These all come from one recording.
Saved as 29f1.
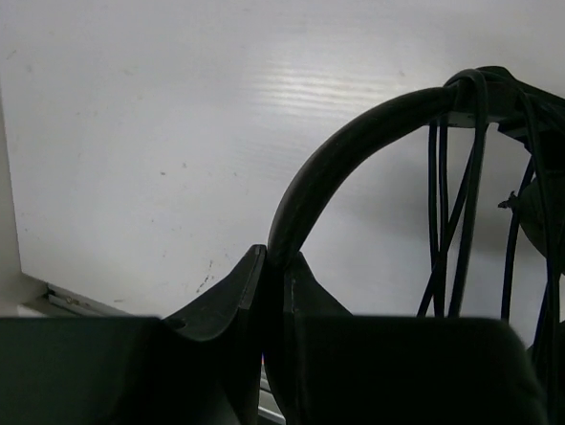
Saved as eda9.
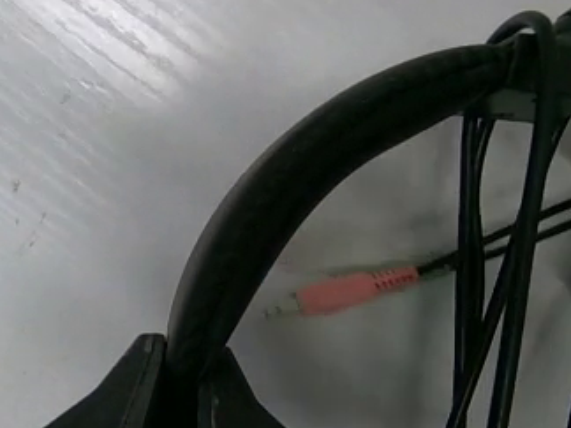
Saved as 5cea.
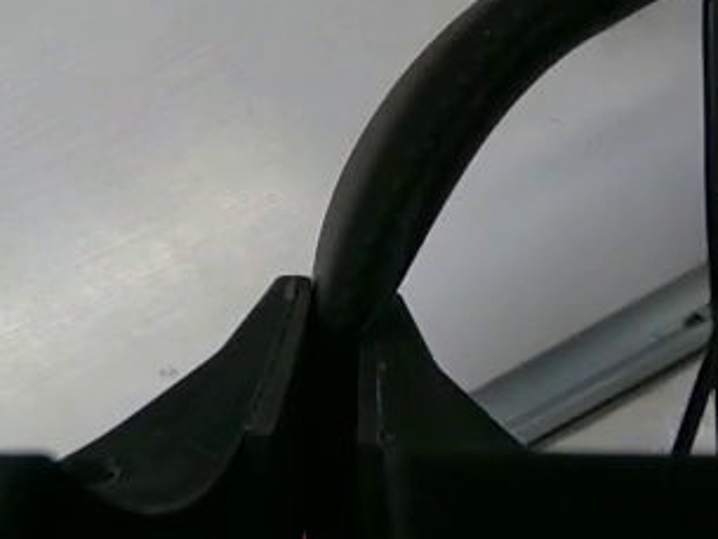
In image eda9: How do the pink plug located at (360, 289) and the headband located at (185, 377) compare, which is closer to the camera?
The headband.
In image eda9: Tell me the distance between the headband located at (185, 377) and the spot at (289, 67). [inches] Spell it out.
Four inches.
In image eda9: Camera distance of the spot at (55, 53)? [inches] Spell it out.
Seven inches.
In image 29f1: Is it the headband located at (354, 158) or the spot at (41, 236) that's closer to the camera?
The headband located at (354, 158).
